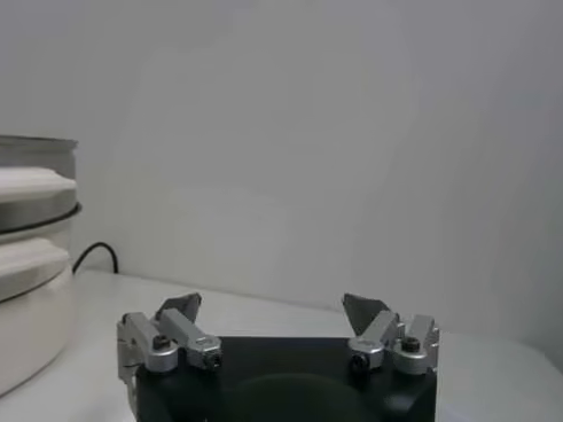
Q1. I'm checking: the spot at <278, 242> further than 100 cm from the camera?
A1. no

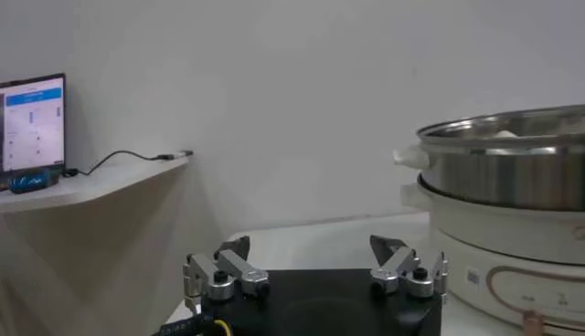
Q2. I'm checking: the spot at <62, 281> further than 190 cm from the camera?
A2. no

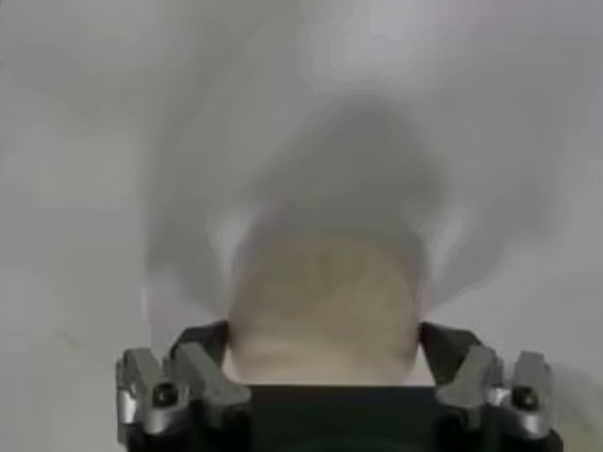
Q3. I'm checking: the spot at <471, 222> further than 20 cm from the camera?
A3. yes

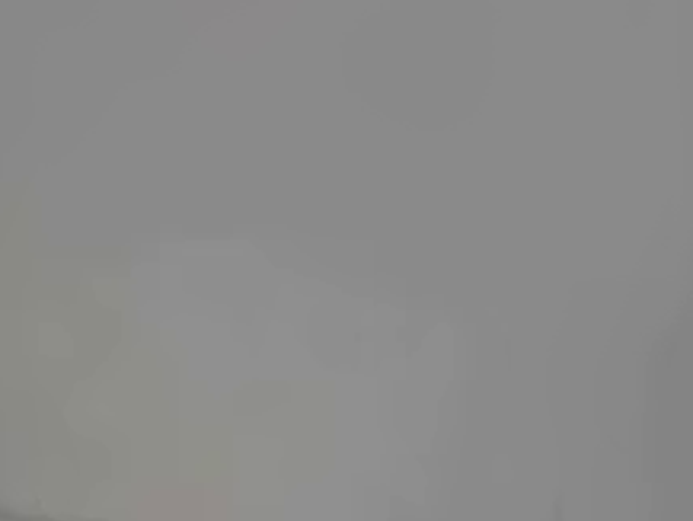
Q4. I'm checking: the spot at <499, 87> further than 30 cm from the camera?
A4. yes

